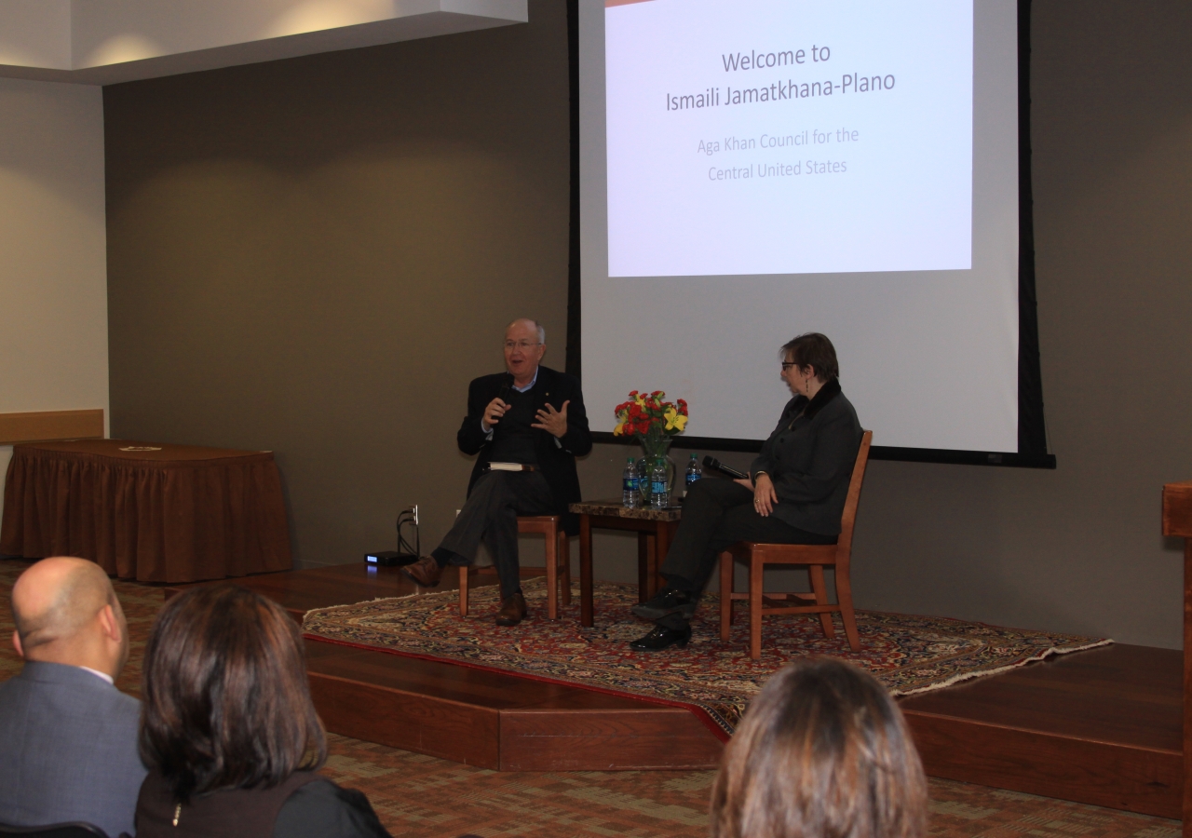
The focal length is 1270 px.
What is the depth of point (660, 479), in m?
5.039
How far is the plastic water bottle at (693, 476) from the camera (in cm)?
516.4
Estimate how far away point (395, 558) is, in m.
6.734
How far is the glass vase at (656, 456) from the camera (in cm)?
509.4
